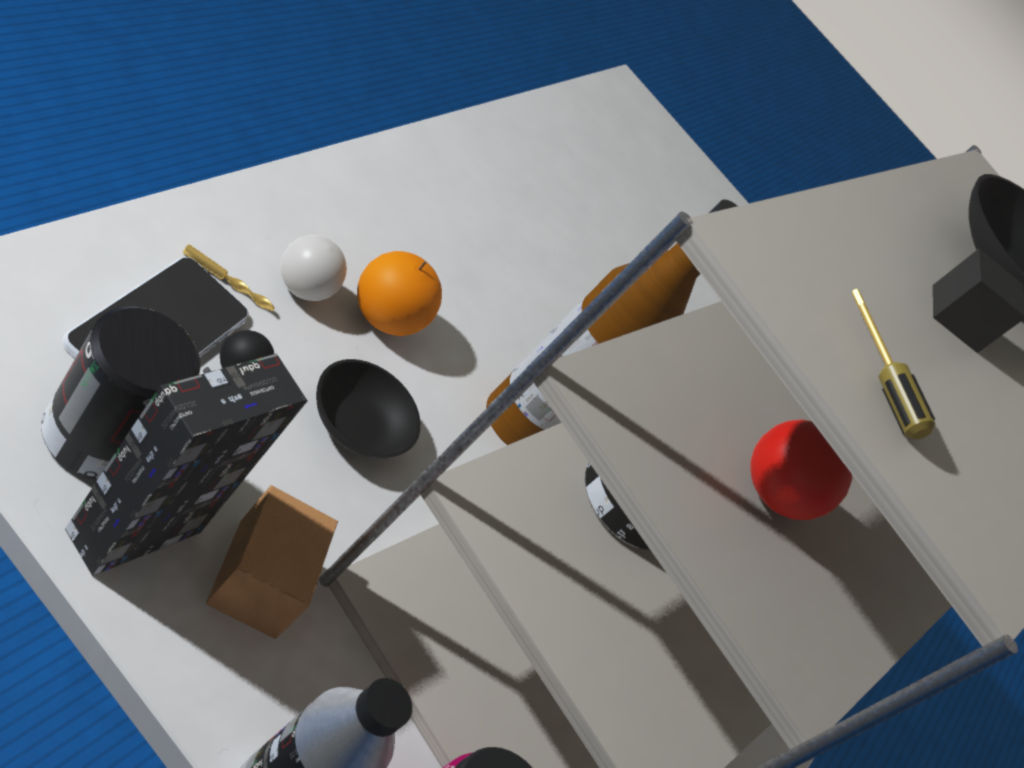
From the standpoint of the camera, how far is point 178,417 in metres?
0.70

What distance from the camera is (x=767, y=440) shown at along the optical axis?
2.505 ft

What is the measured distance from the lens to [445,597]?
952 mm

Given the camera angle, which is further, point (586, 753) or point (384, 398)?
point (384, 398)

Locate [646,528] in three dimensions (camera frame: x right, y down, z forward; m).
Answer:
(0.078, 0.084, 0.712)

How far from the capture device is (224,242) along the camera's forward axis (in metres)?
1.06

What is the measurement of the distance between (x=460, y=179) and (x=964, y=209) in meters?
0.58

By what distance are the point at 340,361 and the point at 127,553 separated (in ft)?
0.87

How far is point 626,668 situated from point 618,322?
11.79 inches

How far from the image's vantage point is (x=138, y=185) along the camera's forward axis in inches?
92.25

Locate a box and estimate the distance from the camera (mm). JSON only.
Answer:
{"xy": [273, 563], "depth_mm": 829}

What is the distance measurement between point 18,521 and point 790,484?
19.55 inches

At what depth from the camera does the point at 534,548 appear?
84.0 cm

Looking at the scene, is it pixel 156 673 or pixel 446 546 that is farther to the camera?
pixel 446 546

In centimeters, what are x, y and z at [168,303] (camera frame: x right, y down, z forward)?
(-27.2, -6.4, 97.0)

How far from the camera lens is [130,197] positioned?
2.31 meters

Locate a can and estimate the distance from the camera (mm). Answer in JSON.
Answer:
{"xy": [114, 385], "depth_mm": 777}

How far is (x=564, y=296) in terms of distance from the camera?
4.256 feet

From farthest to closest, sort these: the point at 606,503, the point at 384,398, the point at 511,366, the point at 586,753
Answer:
the point at 511,366 → the point at 384,398 → the point at 586,753 → the point at 606,503
